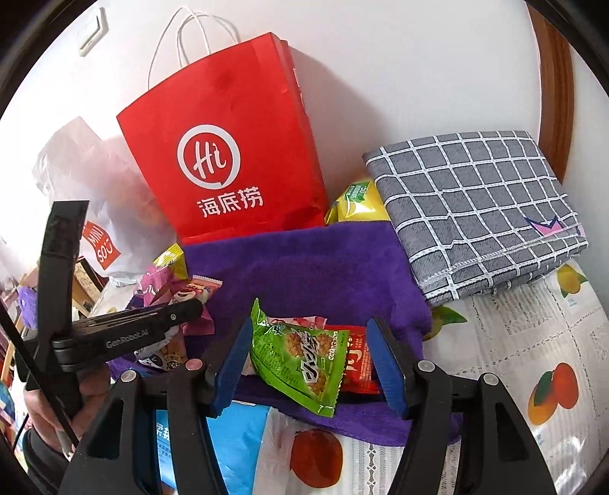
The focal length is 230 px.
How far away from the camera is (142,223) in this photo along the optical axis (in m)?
0.300

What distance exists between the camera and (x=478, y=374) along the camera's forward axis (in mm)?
144

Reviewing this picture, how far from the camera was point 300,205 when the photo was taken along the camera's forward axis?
0.912 feet

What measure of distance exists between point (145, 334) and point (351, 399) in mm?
145

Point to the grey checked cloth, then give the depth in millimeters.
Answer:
[476,206], 236 millimeters

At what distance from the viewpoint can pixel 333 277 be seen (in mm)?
265

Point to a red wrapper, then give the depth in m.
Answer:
[358, 366], 0.161 m

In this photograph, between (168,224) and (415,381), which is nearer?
(415,381)

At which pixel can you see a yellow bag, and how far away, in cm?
[358,202], 28.9 cm

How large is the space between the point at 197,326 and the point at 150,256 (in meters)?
0.178

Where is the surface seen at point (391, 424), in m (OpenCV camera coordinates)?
(0.055, 0.110, 0.120)

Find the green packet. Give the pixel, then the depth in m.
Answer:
[301, 358], 0.147 m

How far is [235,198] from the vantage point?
0.903 ft

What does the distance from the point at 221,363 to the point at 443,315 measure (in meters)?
0.200

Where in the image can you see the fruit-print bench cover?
(533,343)

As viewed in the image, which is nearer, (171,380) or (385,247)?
(171,380)

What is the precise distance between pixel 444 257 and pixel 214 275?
293mm

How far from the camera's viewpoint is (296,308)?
0.245 metres

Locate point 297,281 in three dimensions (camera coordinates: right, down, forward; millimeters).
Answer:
(-14, 26, 273)

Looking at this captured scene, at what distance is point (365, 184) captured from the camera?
12.10 inches

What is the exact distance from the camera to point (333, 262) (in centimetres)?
28.0
